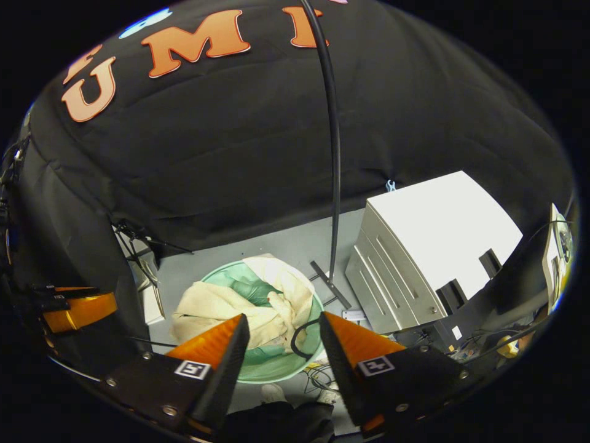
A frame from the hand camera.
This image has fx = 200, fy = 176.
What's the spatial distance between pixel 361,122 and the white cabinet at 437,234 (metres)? Around 0.683 metres.
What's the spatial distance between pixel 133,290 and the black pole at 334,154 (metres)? Around 1.352 metres.
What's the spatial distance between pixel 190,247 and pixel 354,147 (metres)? Around 1.125 metres.
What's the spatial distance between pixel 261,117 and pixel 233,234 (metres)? Around 0.720 metres.
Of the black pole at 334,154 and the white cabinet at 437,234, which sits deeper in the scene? That would be the white cabinet.
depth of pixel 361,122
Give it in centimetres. Pixel 361,122 sits about 78.9 centimetres away.
